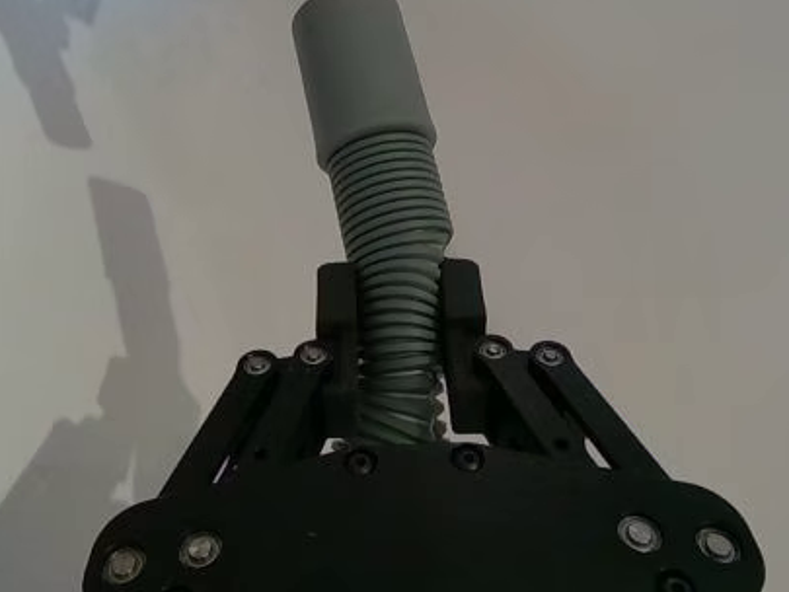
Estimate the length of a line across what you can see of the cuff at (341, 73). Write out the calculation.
Real size ~ 2.8 cm
Edge pixels: (303, 82), (413, 57)
Apparent size = sqrt((413 - 303)**2 + (82 - 57)**2) = 113 px
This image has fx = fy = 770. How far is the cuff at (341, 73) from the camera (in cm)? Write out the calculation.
Distance = focal length * real size / apparent size = 770 * 2.8 / 113 = 19.1 cm
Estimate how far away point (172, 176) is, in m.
0.371
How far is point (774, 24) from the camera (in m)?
0.811
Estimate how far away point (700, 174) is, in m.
0.744
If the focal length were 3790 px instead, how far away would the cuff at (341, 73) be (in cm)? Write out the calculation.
Distance = focal length * real size / apparent size = 3790 * 2.8 / 113 = 93.9 cm
